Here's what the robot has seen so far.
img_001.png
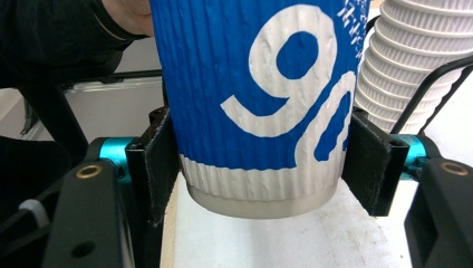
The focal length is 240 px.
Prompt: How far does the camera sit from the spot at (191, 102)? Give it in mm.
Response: 73 mm

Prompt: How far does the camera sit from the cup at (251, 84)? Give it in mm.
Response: 65 mm

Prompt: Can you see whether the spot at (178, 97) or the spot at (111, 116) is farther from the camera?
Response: the spot at (111, 116)

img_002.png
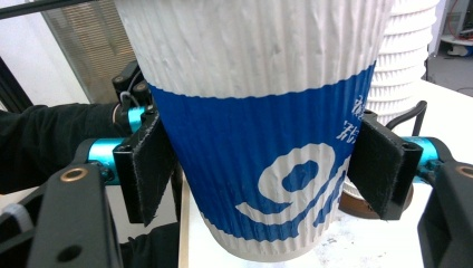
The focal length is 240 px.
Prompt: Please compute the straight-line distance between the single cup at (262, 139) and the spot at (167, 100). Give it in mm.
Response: 28 mm

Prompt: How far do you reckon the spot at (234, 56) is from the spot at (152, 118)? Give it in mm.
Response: 51 mm

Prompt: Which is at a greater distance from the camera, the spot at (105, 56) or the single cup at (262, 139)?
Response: the spot at (105, 56)

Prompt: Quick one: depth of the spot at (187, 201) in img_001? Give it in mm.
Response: 254 mm

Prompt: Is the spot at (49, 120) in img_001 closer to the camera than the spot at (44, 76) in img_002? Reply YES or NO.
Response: YES

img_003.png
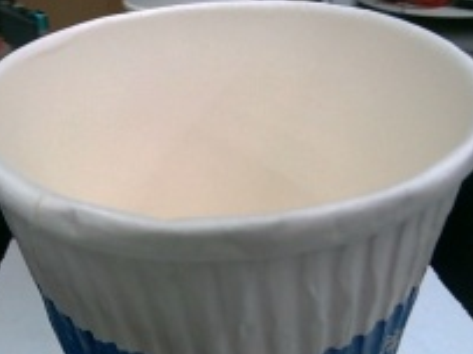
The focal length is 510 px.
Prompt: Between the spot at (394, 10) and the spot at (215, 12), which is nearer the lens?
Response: the spot at (215, 12)

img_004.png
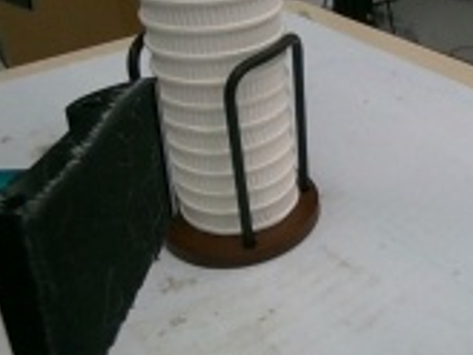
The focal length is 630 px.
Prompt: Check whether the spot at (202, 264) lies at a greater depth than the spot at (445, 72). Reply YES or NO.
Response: NO

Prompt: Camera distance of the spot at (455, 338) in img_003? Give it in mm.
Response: 325 mm

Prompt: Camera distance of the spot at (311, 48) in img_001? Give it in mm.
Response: 62 mm

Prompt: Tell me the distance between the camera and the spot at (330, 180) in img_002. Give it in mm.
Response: 82 mm

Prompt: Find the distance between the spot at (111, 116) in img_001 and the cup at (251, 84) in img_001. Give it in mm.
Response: 1340 mm

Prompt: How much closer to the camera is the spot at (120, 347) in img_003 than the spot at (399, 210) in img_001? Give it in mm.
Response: 169 mm

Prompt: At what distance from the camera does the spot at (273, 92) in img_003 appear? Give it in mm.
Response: 102 mm

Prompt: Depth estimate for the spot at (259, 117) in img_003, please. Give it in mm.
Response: 105 mm

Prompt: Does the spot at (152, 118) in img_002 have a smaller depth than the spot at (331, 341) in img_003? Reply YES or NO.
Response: NO

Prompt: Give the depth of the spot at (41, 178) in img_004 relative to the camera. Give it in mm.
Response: 74 mm

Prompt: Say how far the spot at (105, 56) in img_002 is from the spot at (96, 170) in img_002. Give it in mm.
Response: 2823 mm

